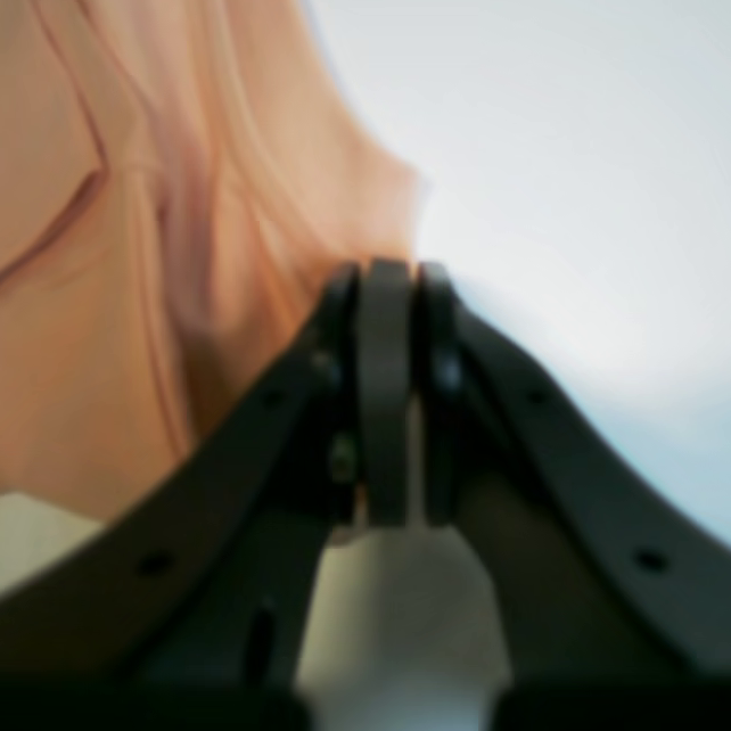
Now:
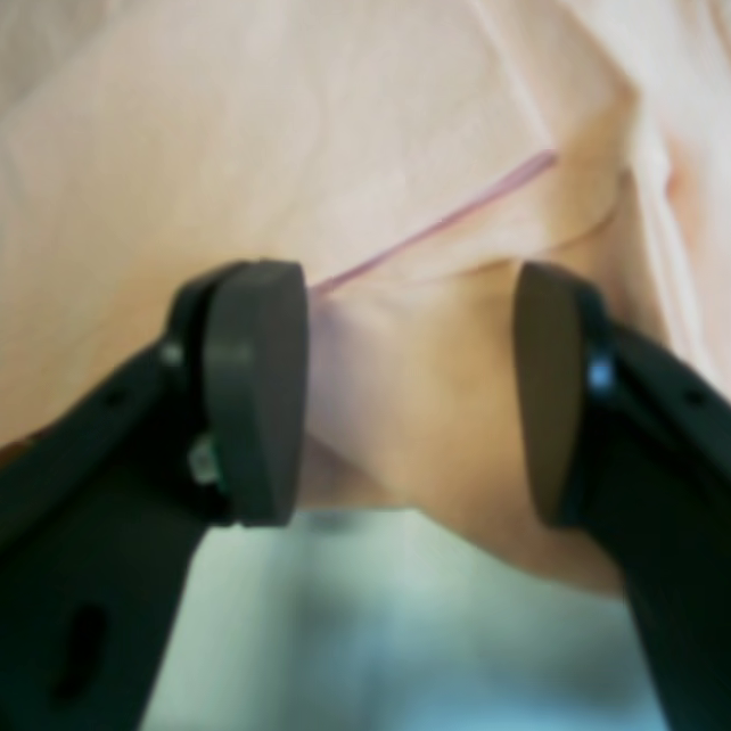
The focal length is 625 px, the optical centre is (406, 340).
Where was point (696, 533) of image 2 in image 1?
on the gripper
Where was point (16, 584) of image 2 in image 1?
on the gripper
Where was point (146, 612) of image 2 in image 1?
on the gripper
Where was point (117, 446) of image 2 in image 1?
on the gripper
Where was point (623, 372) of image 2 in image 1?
on the gripper
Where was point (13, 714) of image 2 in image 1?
on the gripper
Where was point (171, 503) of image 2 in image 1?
on the gripper
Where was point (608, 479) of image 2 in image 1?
on the gripper
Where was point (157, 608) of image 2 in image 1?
on the gripper
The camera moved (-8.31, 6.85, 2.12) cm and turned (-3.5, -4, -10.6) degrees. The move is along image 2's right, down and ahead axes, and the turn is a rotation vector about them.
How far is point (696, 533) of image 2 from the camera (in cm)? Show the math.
Same point in image 1: it moves with the camera, so can't triangulate
Estimated depth ≈ 7.0 cm
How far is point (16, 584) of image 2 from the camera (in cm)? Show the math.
Same point in image 1: it moves with the camera, so can't triangulate
Estimated depth ≈ 5.8 cm
